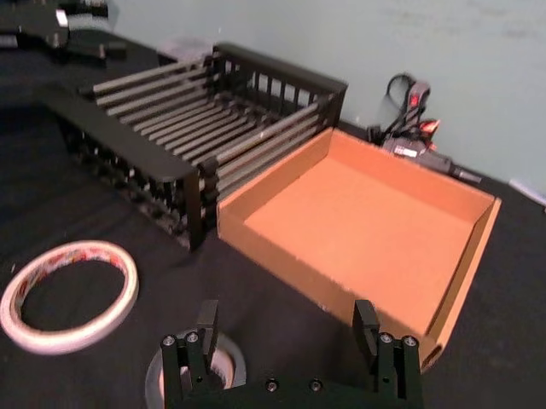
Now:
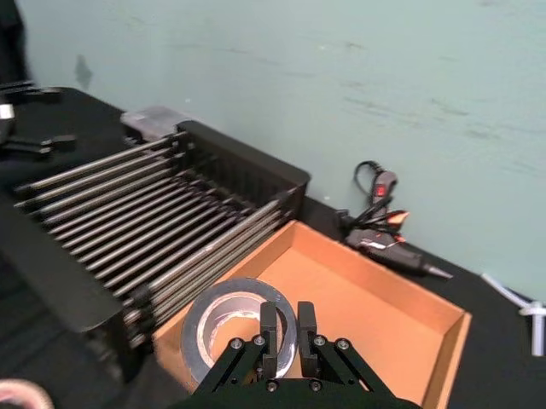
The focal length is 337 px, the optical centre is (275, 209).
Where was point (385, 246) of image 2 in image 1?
[417, 152]
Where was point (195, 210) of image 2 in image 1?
[236, 124]
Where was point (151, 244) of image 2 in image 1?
[199, 149]
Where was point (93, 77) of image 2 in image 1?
[119, 15]
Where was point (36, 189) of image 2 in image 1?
[96, 93]
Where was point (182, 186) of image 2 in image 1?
[220, 106]
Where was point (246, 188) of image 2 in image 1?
[283, 103]
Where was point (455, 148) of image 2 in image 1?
[491, 51]
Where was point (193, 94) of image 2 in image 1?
[224, 22]
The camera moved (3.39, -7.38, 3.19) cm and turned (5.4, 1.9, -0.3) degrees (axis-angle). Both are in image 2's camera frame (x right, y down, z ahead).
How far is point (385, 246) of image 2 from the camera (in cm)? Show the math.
Same point in image 1: (417, 152)
Lens distortion: small
Without the rotation = (417, 152) rotated by (-5.4, -1.9, 0.3) degrees = (403, 185)
Shift in y = 185 − 246 = -61 px
Pixels from centre = 185 − 209 = -24 px
Depth = (focal length × move down − pixels from centre × move ahead) / shift = (337 × (-7.38) − (-24) × 3.19) / (-61) = (-2487.06 − (-76.56)) / (-61) = -2410.5 / (-61) = 39.5 cm
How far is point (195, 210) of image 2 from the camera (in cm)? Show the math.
Same point in image 1: (236, 124)
Lens distortion: small
Without the rotation = (236, 124) rotated by (-5.4, -1.9, 0.3) degrees = (226, 157)
Shift in y = 157 − 210 = -53 px
Pixels from centre = 157 − 209 = -52 px
Depth = (focal length × move down − pixels from centre × move ahead) / shift = (337 × (-7.38) − (-52) × 3.19) / (-53) = (-2487.06 − (-165.88)) / (-53) = -2321.18 / (-53) = 43.8 cm
